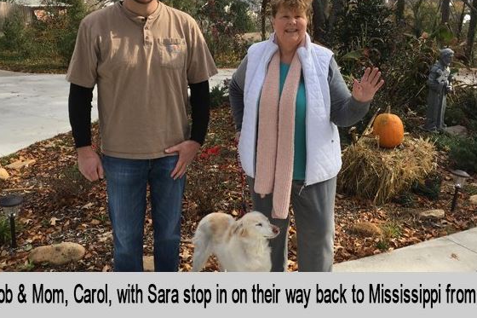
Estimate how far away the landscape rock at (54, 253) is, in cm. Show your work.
Opposite edges: (29, 259), (85, 249)
Actual span: about 36.3 cm
Span in the image = sqrt((85 - 29)^2 + (259 - 249)^2) = 57 px
Focal length: about 430 px
Depth = focal length * actual span / span in the image = 430 * 36.3 / 57 = 273.8 cm
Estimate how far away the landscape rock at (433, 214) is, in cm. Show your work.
Opposite edges: (418, 214), (445, 214)
Actual span: about 21.3 cm
Span in the image = 445 - 418 = 27 px
Depth = focal length * actual span / span in the image = 430 * 21.3 / 27 = 339.2 cm
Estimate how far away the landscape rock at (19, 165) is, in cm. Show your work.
Opposite edges: (7, 168), (34, 159)
Actual span: about 30.1 cm
Span in the image = sqrt((34 - 7)^2 + (168 - 159)^2) = 28 px
Depth = focal length * actual span / span in the image = 430 * 30.1 / 28 = 462.2 cm
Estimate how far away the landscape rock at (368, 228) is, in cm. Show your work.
Opposite edges: (351, 229), (381, 229)
Actual span: about 21.9 cm
Span in the image = 381 - 351 = 30 px
Depth = focal length * actual span / span in the image = 430 * 21.9 / 30 = 313.9 cm
